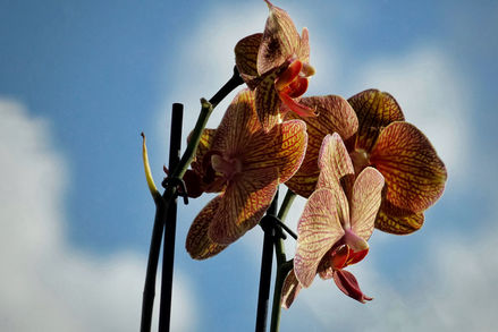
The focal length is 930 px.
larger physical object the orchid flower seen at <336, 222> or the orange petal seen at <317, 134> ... the orchid flower
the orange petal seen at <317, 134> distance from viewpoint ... 44cm
